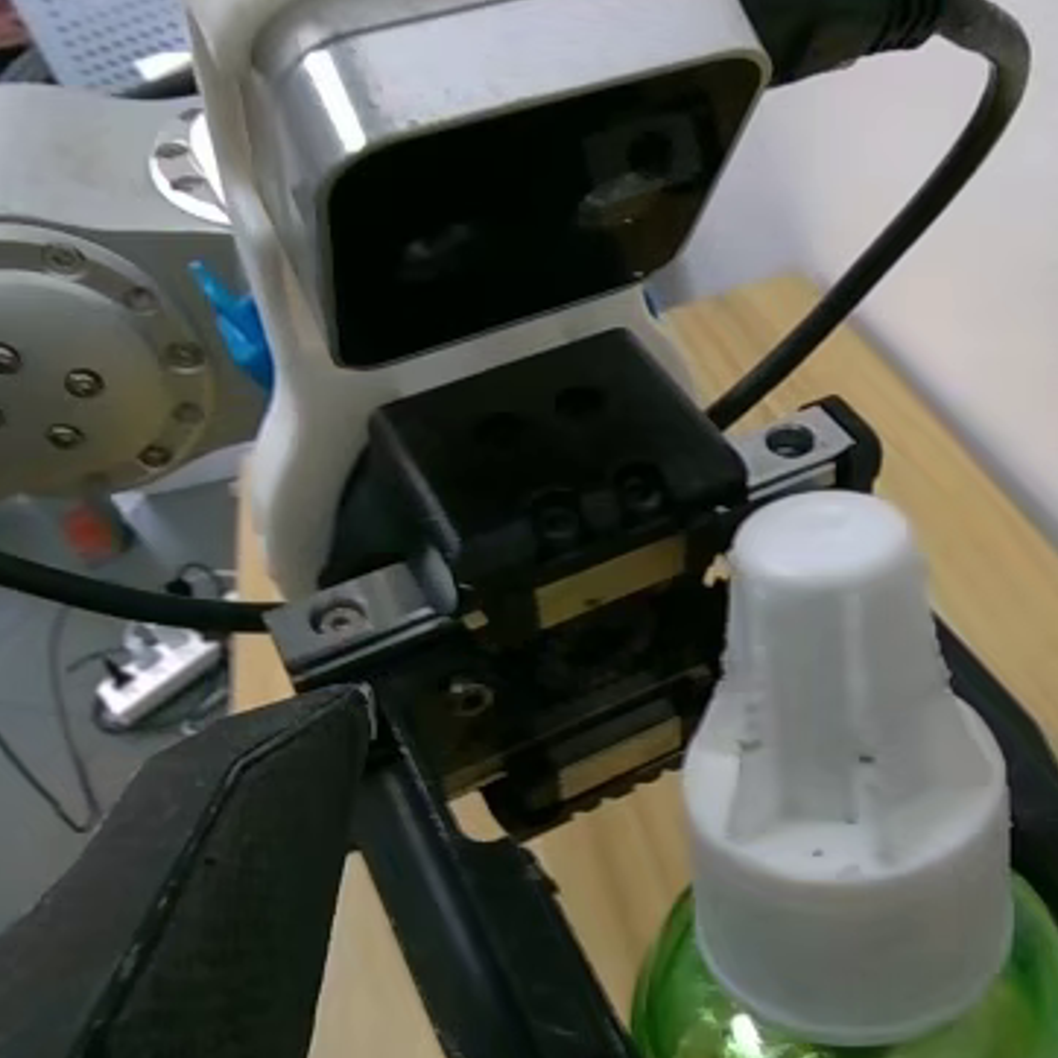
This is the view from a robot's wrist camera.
Question: Does the white cap at pixel (x=843, y=781) measure more than 4 cm in width?
A: Yes
B: No
Answer: B

Question: In the image, is the white cap at pixel (x=843, y=781) up or down from the bottle?
A: up
B: down
Answer: A

